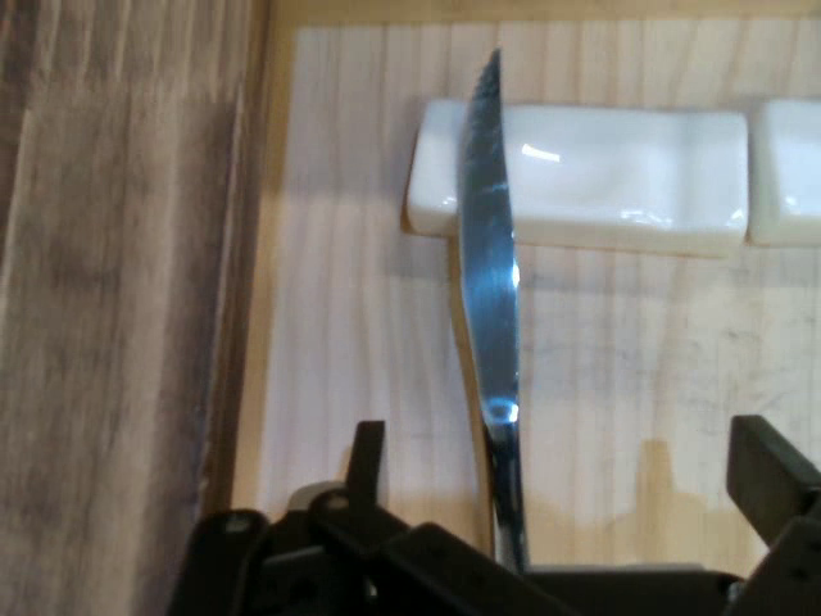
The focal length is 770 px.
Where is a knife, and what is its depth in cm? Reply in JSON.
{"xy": [491, 320], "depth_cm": 22.8}
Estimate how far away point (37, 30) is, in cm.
17.0
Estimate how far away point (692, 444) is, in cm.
23.8
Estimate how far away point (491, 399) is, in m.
0.225
